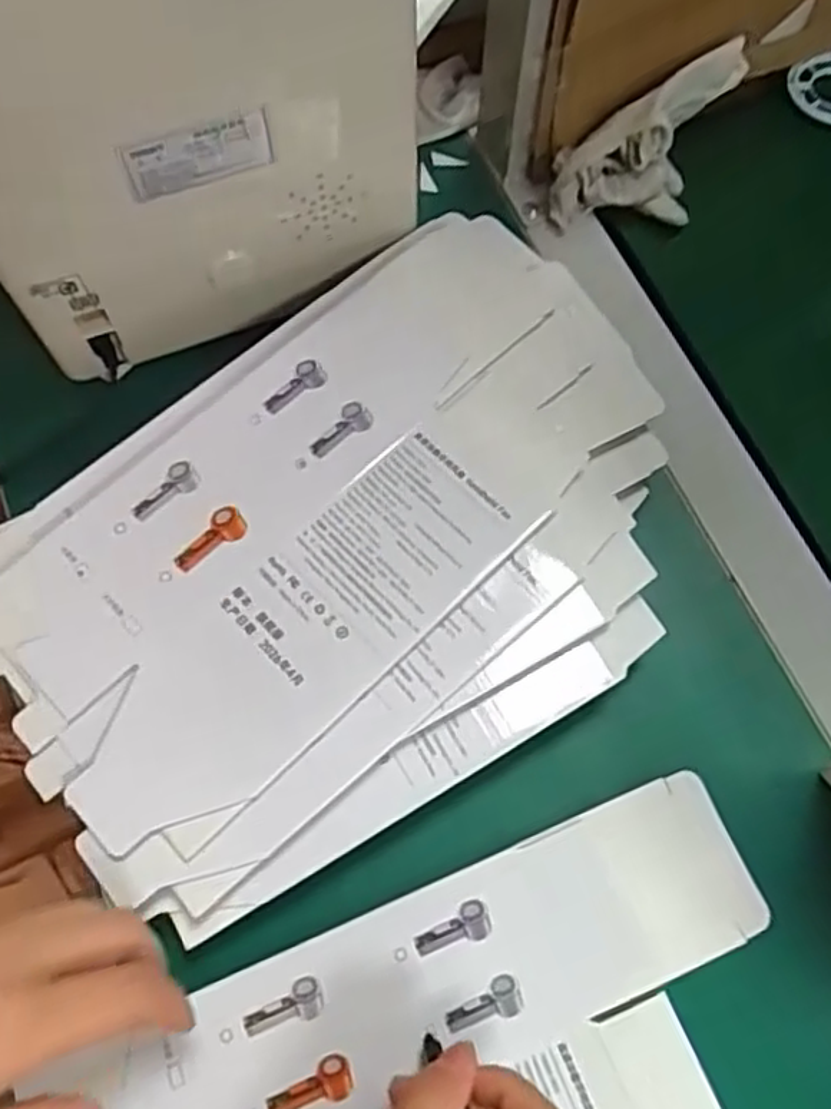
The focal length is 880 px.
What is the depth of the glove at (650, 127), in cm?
46.0
